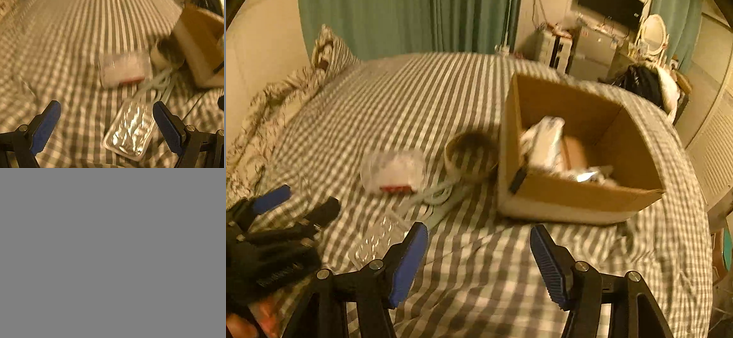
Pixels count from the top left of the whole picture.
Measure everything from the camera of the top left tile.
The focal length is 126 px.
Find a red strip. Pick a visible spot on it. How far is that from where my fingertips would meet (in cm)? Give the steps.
Where the fingertips would meet: pixel (106, 100), depth ~ 13.1 cm
Red strip: pixel (132, 81), depth ~ 22.1 cm
Ahead = object depth - fingertip depth = 22.1 - 13.1 = 9.0 cm
Right of the fingertips ~ 4.7 cm
Down from the fingertips ~ -1.1 cm
Total distance = sqrt(ahead**2 + right**2 + down**2) = sqrt(9.0**2 + 4.7**2 + (-1.1)**2) = 10.2 cm
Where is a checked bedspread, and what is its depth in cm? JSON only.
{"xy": [62, 34], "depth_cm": 29.7}
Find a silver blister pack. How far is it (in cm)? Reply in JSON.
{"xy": [130, 132], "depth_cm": 18.2}
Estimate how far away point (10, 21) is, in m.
0.309
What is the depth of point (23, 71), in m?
0.218
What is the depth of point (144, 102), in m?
0.216
